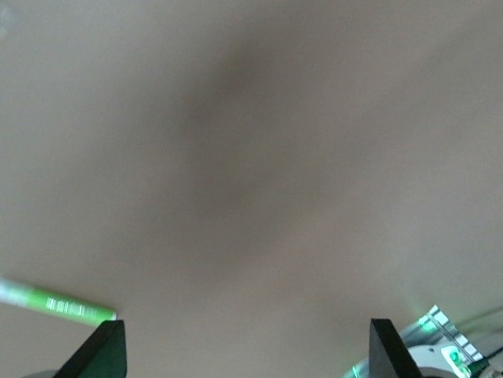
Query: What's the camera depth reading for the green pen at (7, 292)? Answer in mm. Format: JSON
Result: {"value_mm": 443}
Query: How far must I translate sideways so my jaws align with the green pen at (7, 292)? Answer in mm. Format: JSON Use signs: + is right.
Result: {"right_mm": -279}
